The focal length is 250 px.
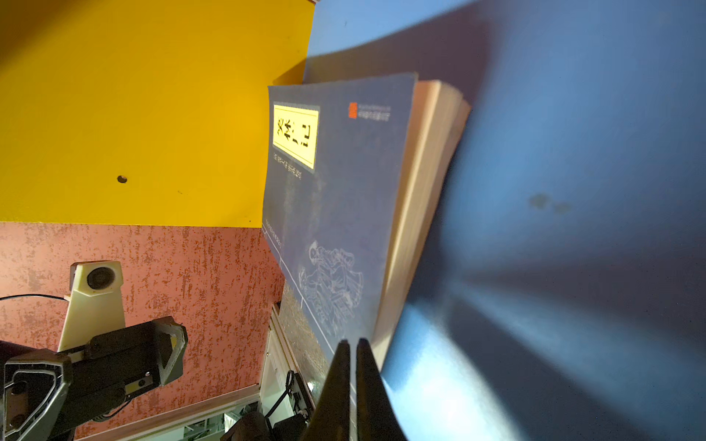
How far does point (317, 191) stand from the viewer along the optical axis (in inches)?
5.67

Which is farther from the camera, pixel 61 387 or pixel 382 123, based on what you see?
pixel 61 387

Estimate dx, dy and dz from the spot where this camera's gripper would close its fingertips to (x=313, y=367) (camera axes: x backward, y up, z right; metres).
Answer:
(-0.399, -0.235, -0.070)

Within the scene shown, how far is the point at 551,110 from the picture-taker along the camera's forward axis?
2.73 inches

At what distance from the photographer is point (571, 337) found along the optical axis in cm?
6.6

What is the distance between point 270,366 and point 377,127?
0.79 m

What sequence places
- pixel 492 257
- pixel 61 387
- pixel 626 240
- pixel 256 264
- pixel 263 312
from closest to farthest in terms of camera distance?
1. pixel 626 240
2. pixel 492 257
3. pixel 61 387
4. pixel 256 264
5. pixel 263 312

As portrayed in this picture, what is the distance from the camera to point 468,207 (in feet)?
0.30

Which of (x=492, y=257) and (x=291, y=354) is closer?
(x=492, y=257)

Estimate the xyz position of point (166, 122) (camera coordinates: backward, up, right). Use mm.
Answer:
(-196, 68, -144)

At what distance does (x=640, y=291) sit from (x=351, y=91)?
0.10 meters

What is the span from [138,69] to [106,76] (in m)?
0.02

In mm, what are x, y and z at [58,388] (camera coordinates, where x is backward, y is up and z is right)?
(-183, -121, -215)

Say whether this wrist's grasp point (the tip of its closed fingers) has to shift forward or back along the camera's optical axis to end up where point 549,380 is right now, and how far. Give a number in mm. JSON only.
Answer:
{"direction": "back", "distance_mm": 25}

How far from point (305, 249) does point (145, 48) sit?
0.580 ft

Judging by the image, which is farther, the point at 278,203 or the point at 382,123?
the point at 278,203

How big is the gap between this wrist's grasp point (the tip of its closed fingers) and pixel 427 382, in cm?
3.9

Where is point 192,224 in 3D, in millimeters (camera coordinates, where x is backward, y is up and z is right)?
(-231, -9, -146)

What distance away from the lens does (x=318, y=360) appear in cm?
47.7

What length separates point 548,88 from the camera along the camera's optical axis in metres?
0.07

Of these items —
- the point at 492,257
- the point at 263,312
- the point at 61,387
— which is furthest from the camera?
the point at 263,312

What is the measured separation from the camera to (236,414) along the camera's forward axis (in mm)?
801

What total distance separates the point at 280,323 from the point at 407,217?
67.4 cm

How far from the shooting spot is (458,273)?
0.309 feet

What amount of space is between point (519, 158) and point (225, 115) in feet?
0.72

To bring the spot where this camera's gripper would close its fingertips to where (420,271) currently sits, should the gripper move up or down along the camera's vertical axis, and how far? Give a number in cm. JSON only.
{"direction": "up", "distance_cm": 2.7}

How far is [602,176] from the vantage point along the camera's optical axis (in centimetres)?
6.1
